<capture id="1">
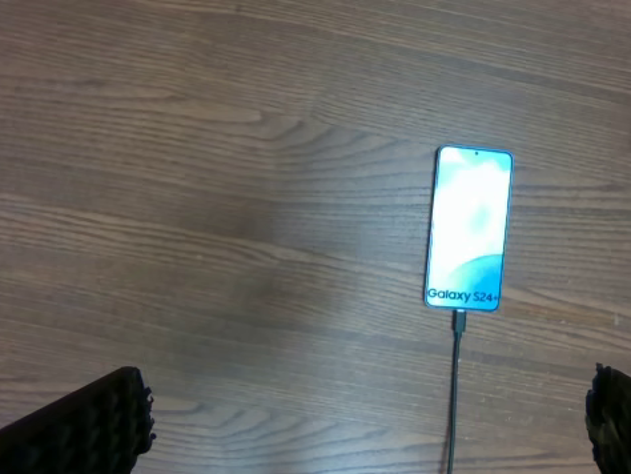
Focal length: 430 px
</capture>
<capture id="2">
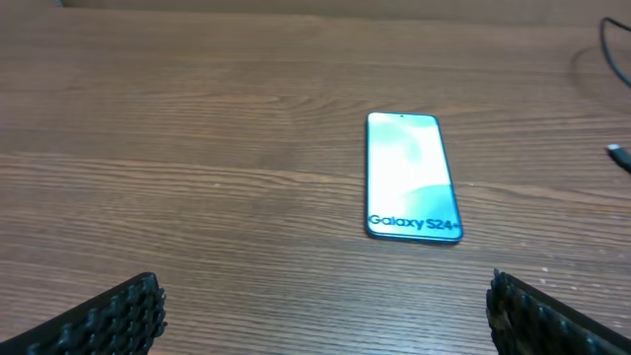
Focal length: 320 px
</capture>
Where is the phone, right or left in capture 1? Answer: Right
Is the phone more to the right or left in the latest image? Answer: Right
